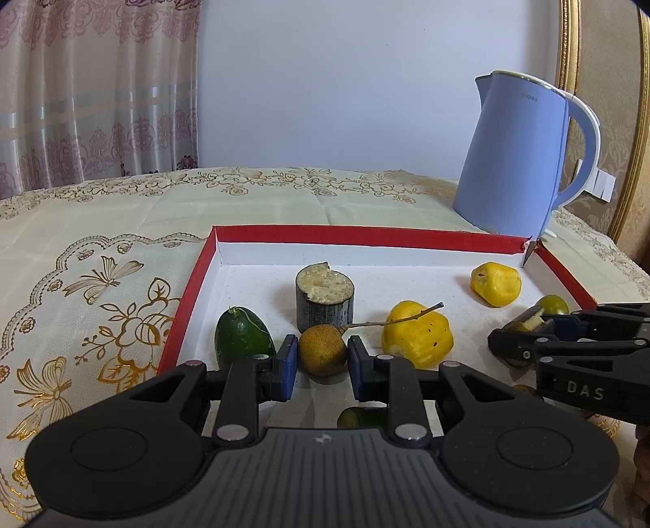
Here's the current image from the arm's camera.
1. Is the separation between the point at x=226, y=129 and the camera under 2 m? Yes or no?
Yes
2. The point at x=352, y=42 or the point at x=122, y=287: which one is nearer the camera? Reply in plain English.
I'd say the point at x=122, y=287.
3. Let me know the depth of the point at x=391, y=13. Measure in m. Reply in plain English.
About 0.678 m.
